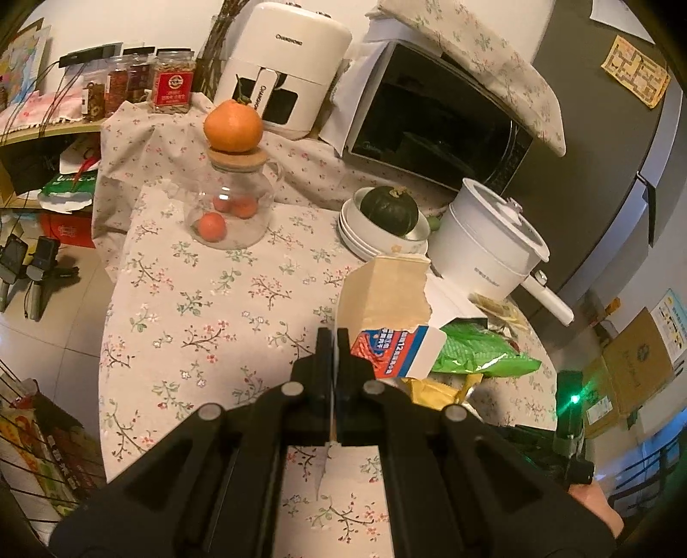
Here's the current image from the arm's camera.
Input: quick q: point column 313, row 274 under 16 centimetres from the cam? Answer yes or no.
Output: No
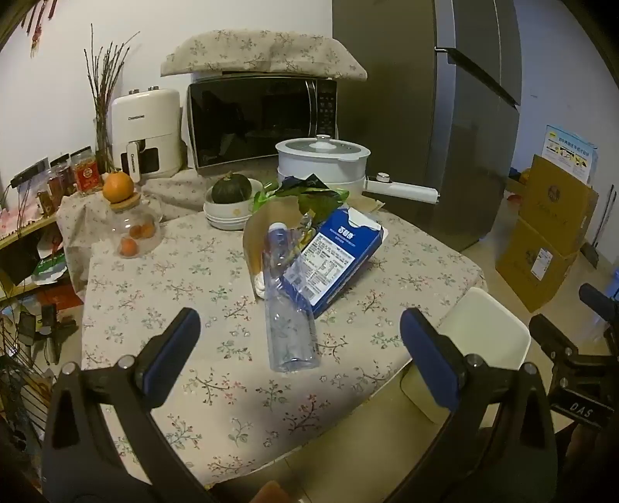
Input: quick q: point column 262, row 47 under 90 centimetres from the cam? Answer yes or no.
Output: Yes
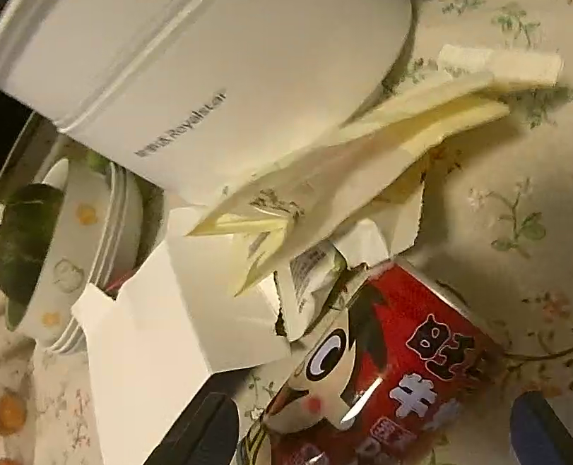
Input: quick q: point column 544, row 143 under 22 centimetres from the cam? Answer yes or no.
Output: Yes
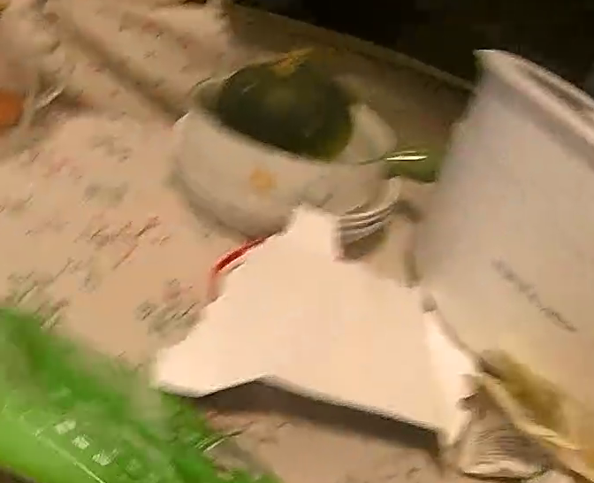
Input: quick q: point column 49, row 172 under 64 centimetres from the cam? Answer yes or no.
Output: Yes
